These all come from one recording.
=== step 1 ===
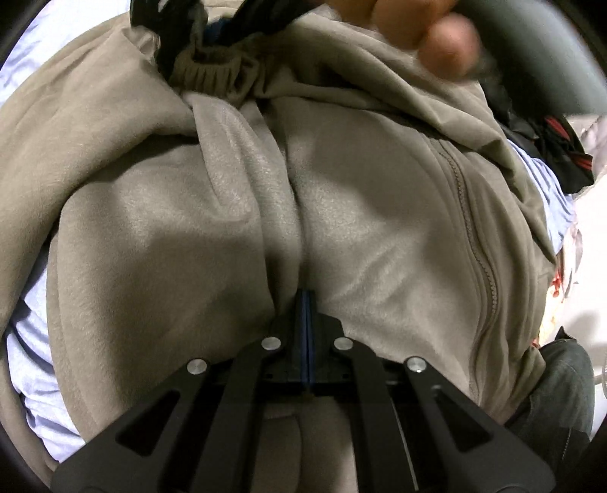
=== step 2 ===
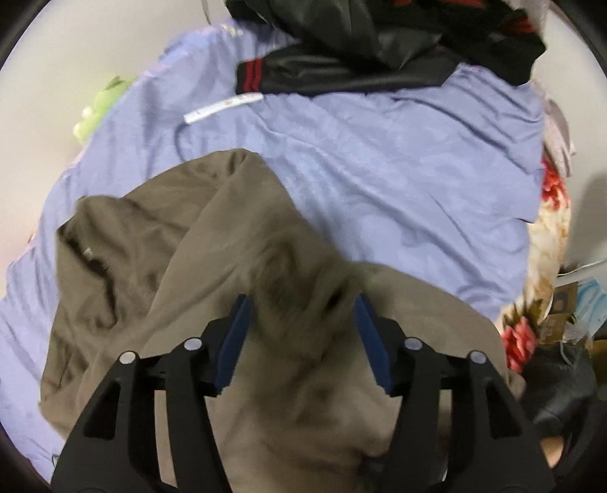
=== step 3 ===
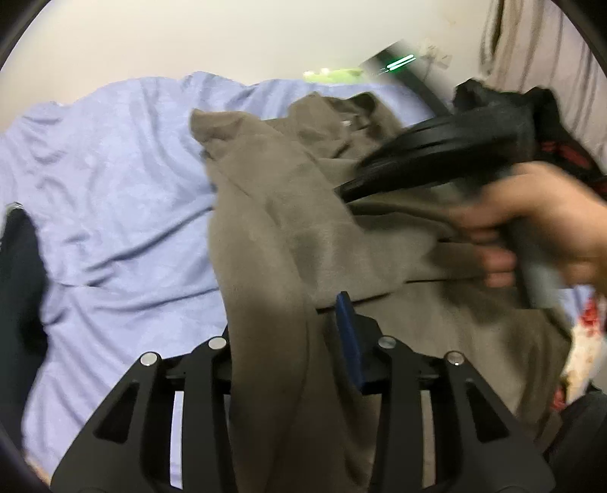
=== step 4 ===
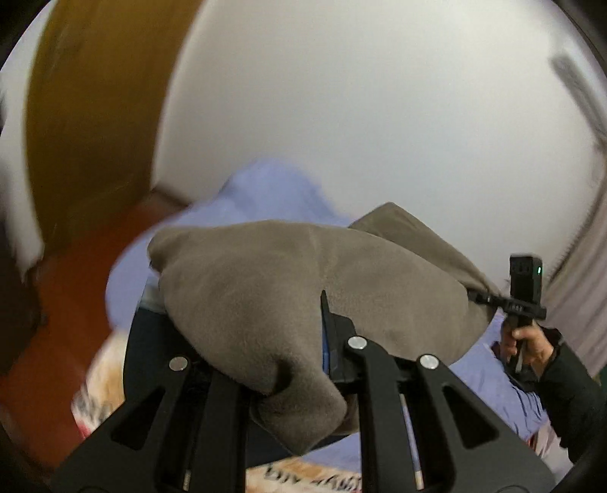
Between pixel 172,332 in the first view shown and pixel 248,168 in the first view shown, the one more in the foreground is pixel 172,332 in the first view shown.
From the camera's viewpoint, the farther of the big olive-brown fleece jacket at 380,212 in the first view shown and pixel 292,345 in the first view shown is the big olive-brown fleece jacket at 380,212 in the first view shown.
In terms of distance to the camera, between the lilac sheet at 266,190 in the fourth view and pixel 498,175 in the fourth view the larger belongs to pixel 498,175 in the fourth view.
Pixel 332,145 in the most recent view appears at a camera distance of 41.1 inches.
